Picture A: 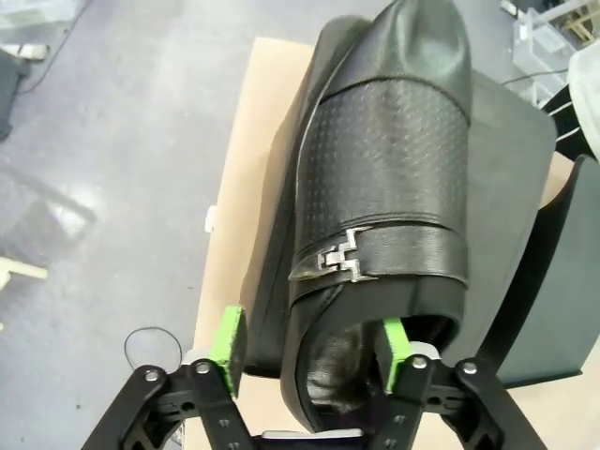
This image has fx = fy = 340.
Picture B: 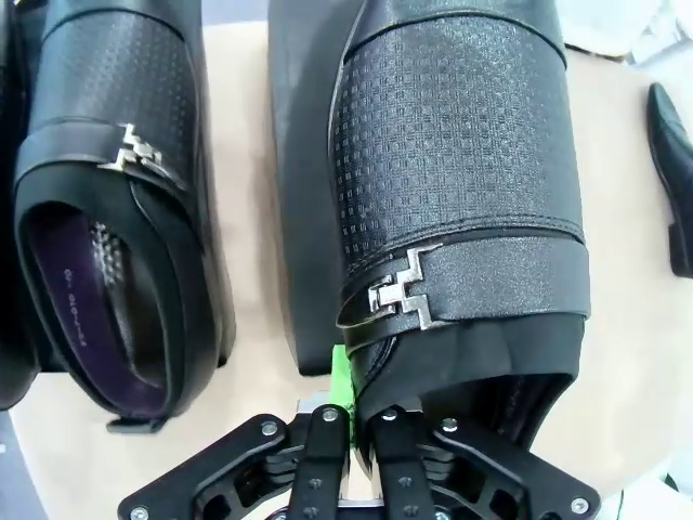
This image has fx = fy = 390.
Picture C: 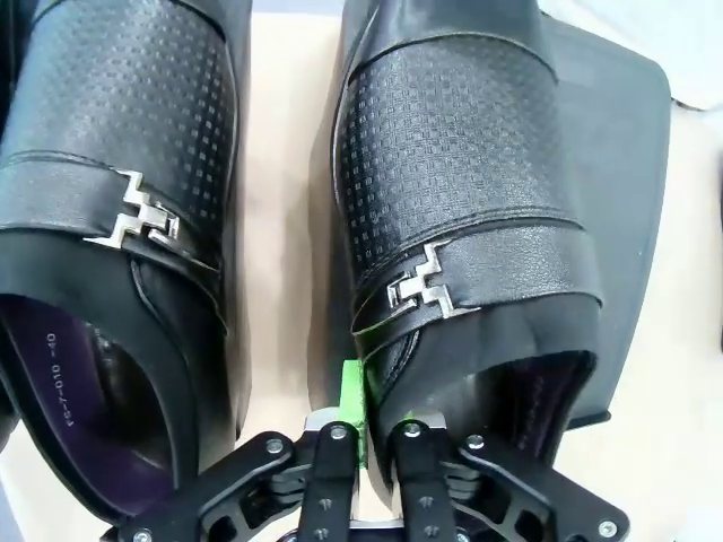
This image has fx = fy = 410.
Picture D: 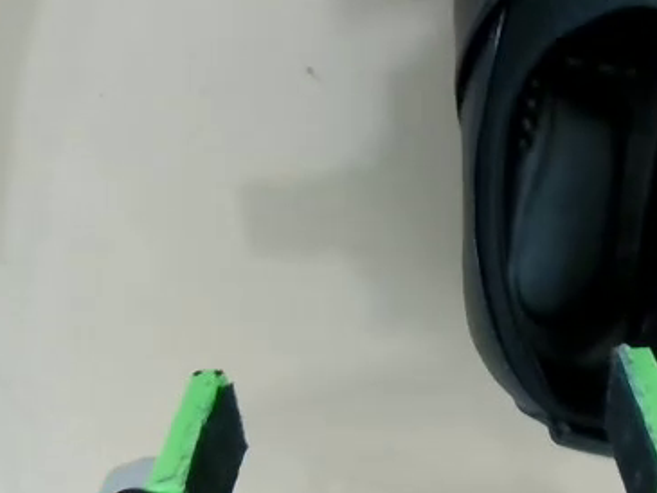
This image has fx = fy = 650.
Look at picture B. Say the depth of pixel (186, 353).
I'd estimate 160 mm.
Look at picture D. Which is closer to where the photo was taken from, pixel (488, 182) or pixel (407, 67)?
The nearer one is pixel (488, 182).
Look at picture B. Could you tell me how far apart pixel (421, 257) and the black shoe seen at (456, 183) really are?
Around 22 mm.
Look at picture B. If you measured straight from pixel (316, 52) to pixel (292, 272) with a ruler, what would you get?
Around 132 mm.
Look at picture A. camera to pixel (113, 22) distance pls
Roughly 1042 mm.
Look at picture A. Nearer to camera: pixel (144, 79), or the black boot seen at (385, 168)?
The black boot seen at (385, 168) is nearer.
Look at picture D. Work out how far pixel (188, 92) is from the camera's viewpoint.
242 mm.
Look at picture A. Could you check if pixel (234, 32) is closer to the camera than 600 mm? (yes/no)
no
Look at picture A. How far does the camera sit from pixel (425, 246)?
135 mm or so.
